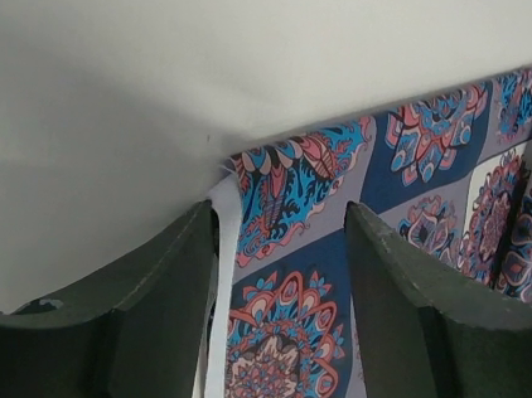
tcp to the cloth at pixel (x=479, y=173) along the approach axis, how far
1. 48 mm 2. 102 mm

2

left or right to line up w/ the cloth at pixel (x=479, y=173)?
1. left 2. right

2

